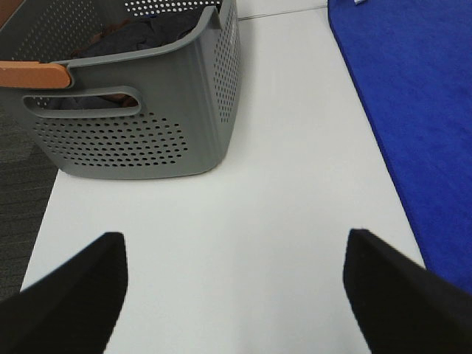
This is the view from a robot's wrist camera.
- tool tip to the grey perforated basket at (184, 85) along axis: 25.0 centimetres
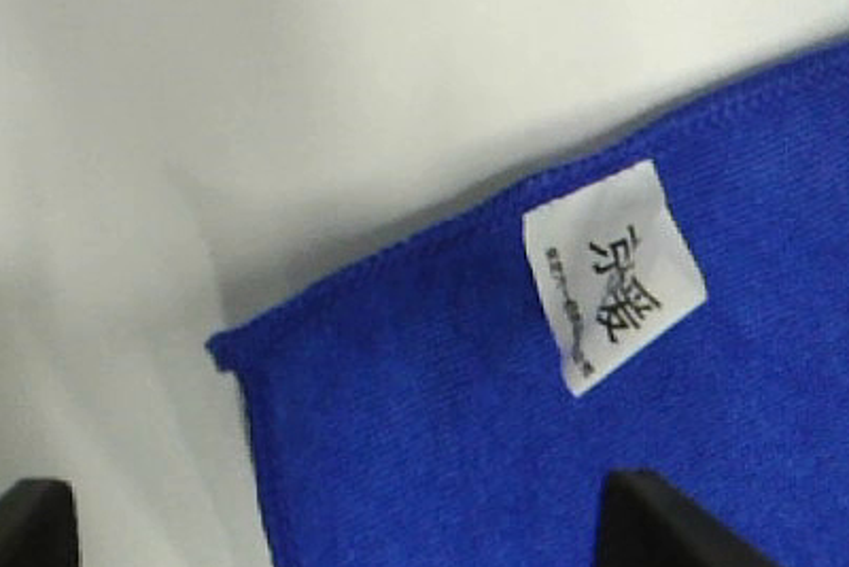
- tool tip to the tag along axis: 6.1 centimetres
